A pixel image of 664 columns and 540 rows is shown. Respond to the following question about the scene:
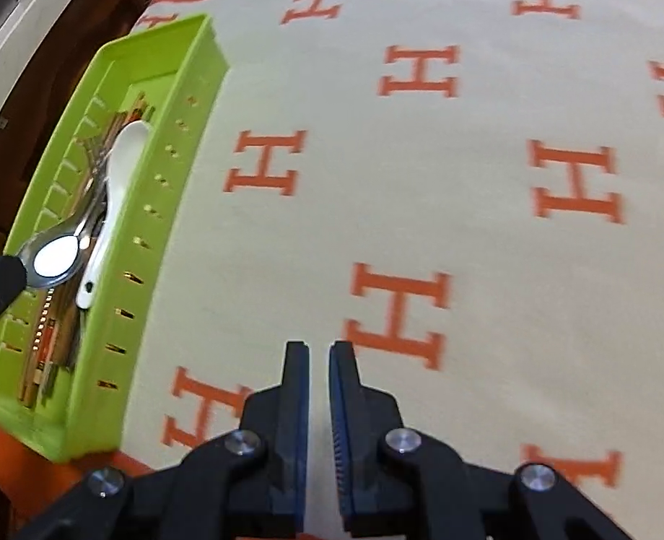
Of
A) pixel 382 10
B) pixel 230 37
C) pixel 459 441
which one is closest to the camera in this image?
pixel 459 441

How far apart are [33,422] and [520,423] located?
26.7cm

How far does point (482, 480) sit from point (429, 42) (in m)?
0.259

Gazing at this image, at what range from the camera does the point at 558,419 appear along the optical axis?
16.2cm

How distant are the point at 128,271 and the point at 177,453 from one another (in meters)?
0.102

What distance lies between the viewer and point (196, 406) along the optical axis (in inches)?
8.34

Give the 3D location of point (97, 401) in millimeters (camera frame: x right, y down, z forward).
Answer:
(-121, 71, 201)

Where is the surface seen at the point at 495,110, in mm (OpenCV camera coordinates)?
(91, -86, 221)

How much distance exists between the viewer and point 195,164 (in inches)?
10.72

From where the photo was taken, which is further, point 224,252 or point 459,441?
point 224,252

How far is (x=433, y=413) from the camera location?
17.9 centimetres

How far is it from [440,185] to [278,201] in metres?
0.089

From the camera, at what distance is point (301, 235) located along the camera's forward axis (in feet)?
0.752

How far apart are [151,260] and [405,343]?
15.1 centimetres

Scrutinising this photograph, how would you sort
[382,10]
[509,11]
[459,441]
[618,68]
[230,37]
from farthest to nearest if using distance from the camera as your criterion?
[230,37] → [382,10] → [509,11] → [618,68] → [459,441]

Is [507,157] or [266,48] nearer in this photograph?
[507,157]

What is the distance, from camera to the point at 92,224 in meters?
0.259

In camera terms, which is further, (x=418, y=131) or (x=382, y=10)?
(x=382, y=10)

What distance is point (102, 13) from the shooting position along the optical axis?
16.53 inches

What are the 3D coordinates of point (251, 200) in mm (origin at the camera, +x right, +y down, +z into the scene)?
(-46, -40, 247)

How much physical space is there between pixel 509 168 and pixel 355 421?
16.8 cm

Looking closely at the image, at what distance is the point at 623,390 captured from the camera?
15.6 centimetres

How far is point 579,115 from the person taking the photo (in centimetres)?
20.4
